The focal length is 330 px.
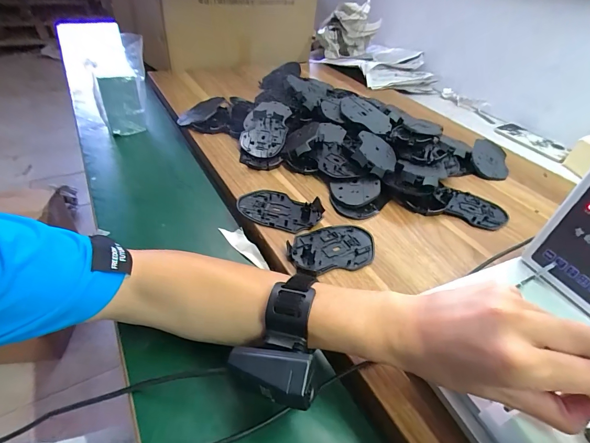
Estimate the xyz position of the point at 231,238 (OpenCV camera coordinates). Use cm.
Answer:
(-8.5, 2.3, 44.1)

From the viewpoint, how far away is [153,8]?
0.736m

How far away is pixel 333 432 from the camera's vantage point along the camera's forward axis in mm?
283

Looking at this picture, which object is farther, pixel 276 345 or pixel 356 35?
pixel 356 35

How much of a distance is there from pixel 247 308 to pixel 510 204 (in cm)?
47.6

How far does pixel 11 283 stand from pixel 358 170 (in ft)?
1.383

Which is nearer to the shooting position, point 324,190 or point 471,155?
point 324,190

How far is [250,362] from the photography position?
0.249 meters

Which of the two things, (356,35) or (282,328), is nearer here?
(282,328)

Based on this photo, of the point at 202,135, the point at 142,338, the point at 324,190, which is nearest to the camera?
the point at 142,338

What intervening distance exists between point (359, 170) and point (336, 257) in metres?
0.170

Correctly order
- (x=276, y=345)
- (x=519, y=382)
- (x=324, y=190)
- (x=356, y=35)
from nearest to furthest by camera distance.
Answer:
(x=519, y=382), (x=276, y=345), (x=324, y=190), (x=356, y=35)

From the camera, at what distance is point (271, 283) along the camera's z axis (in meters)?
0.277

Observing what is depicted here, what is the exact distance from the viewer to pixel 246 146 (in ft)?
1.808

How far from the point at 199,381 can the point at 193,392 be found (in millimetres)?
11

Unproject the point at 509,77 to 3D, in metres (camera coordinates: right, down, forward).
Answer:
(0.797, -0.534, 1.213)

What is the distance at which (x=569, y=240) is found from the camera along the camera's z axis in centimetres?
34.5

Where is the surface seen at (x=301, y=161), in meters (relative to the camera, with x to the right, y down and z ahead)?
(0.011, -0.095, 0.523)

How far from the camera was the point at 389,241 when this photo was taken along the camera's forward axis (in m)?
0.429

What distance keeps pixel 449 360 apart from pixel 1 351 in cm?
129.8

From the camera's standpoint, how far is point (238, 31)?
2.733 feet

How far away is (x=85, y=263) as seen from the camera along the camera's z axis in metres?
0.257

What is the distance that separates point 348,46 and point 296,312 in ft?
3.394
